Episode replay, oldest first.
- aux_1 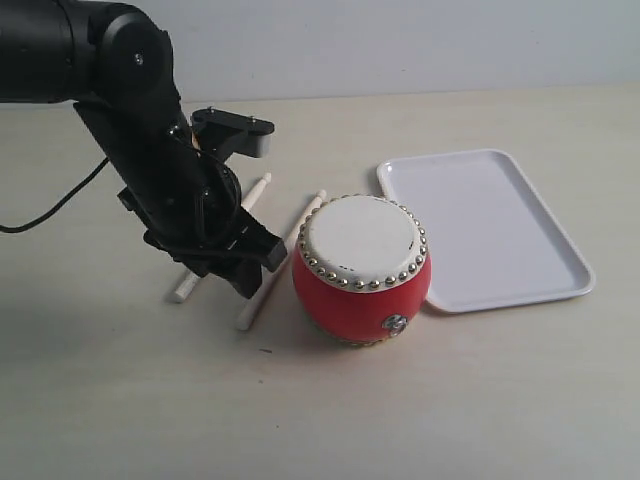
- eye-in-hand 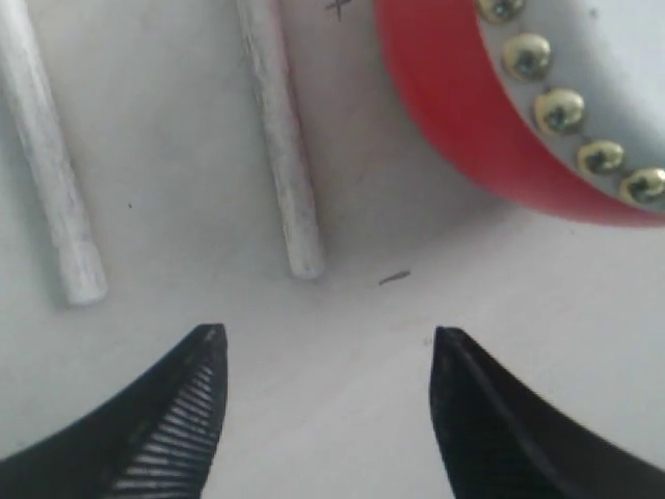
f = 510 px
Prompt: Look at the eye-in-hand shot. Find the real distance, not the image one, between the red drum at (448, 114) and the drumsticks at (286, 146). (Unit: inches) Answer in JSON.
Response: {"estimate_in": 3.0}

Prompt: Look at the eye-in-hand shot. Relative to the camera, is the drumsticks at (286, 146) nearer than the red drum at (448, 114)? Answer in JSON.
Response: {"estimate": false}

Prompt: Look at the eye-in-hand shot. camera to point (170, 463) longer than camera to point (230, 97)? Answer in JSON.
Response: {"estimate": false}

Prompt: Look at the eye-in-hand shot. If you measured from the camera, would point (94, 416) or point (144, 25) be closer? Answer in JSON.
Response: {"estimate": "point (94, 416)"}

